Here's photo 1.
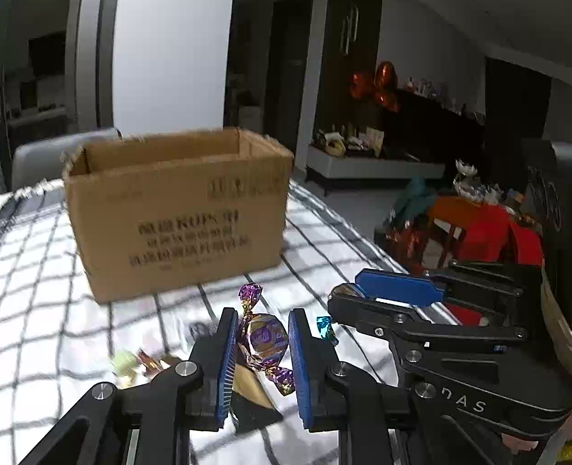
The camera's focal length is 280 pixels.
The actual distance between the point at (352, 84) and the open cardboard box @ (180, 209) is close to 2663mm.
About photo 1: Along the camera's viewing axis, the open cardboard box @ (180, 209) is 252mm out.
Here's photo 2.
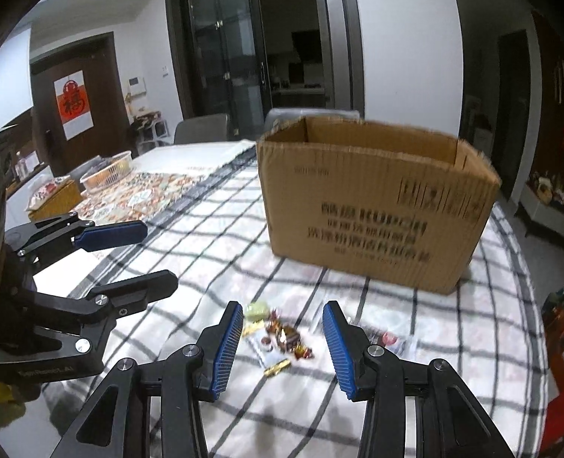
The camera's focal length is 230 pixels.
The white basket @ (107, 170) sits 675mm from the camera.
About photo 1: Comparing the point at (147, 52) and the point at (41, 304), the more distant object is the point at (147, 52).
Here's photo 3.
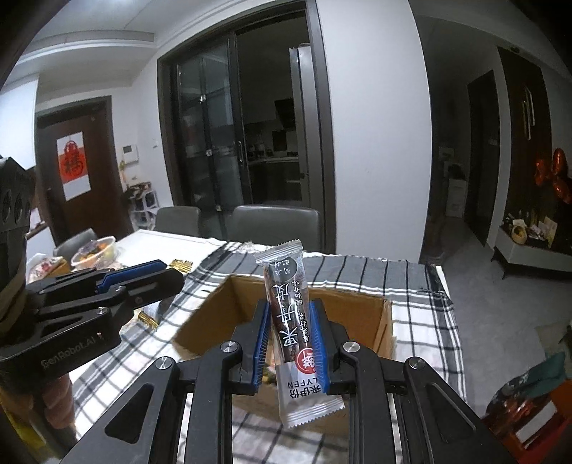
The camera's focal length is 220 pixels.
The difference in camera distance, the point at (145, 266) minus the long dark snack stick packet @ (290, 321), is 27mm.
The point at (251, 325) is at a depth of 94mm.
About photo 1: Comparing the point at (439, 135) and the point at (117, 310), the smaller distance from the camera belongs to the point at (117, 310).
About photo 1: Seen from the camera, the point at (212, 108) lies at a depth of 1359mm.
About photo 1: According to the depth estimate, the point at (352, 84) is 2381mm from the camera.
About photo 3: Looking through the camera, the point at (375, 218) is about 1303mm away.
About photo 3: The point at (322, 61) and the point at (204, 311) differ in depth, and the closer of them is the point at (204, 311).
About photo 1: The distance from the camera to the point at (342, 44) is 2148mm.
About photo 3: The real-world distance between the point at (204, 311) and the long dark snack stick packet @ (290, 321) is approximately 199mm.
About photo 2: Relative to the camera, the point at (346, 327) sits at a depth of 92mm.
